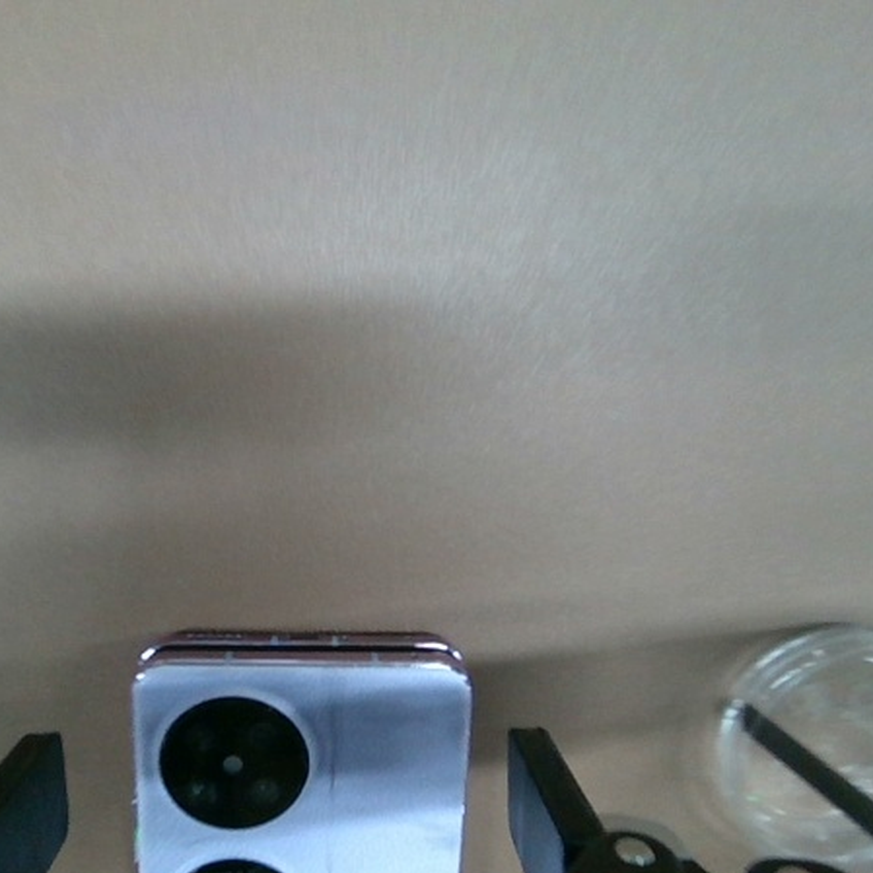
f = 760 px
In this picture, how far from the camera is the phone located at (300, 757)?
1. 0.17 m 2. 0.28 m 3. 0.81 m 4. 0.48 m
1. 0.17 m
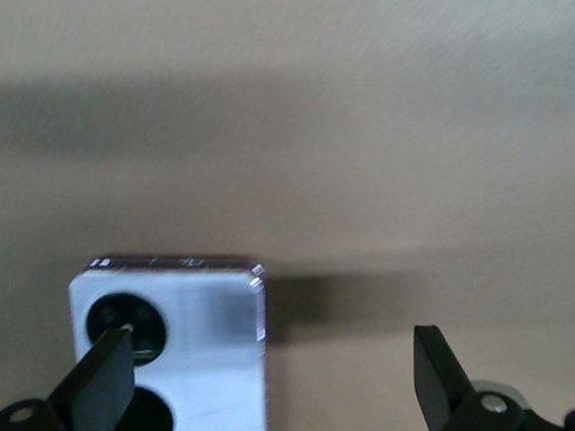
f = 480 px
In this picture, how far from the camera is the phone located at (191, 310)?
1. 0.18 m 2. 0.13 m 3. 0.09 m 4. 0.06 m
1. 0.18 m
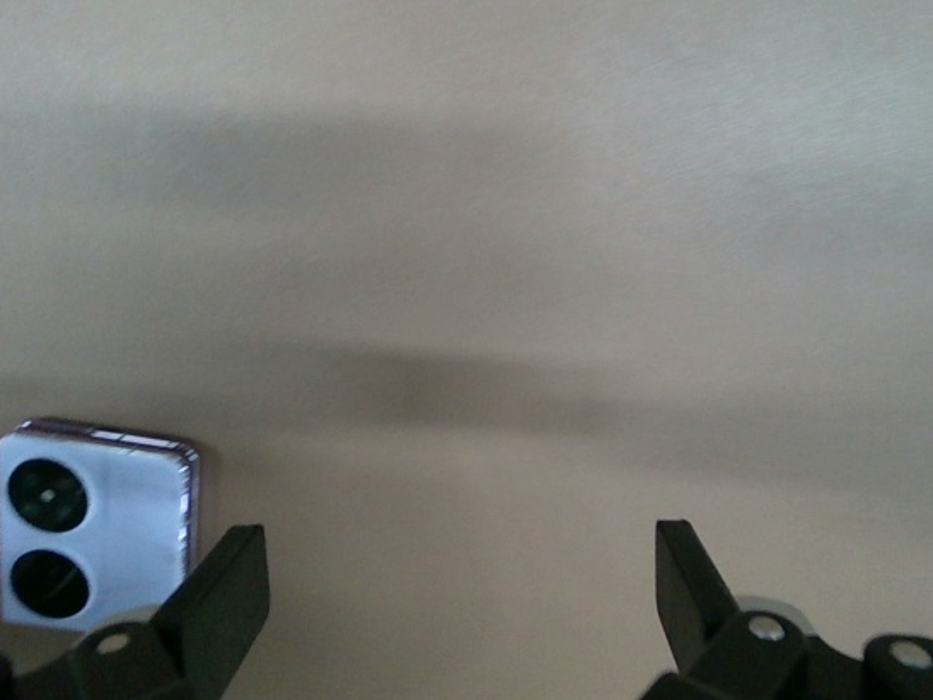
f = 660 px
In this picture, how far from the camera is the phone located at (98, 502)?
1. 0.12 m 2. 0.25 m
2. 0.25 m
